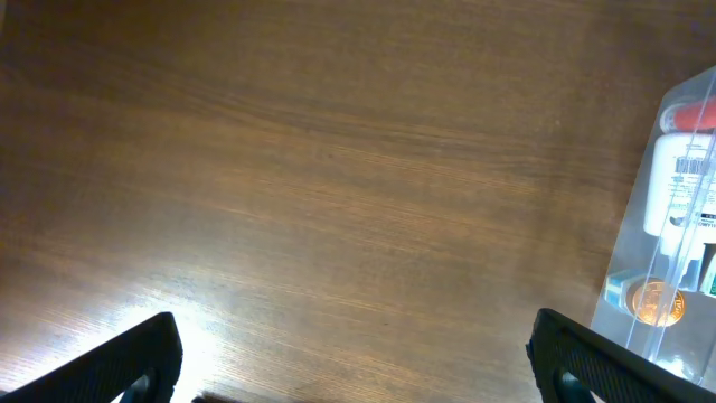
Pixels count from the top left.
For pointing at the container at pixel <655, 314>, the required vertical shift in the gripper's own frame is down.
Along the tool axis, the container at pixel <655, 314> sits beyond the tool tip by 16.7 cm.
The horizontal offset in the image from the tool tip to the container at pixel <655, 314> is 25.6 cm to the right.
